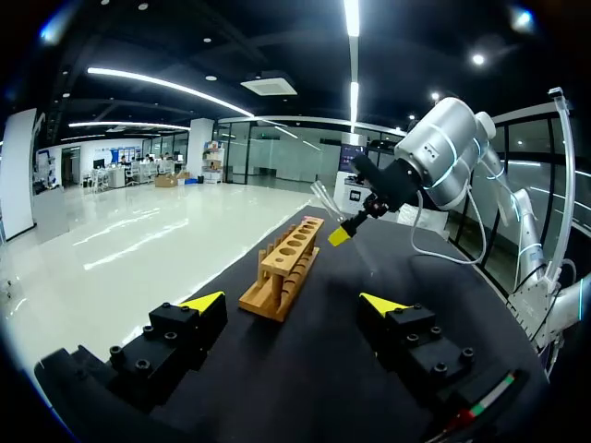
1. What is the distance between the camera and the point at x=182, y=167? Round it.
5.7 m
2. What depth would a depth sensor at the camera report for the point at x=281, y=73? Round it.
3.0 m
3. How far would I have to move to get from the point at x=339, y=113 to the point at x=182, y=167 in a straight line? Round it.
5.5 m
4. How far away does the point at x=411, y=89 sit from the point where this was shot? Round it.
2.5 m
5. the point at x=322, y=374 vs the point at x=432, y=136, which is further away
The point at x=432, y=136
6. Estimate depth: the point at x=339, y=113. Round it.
4.8 m
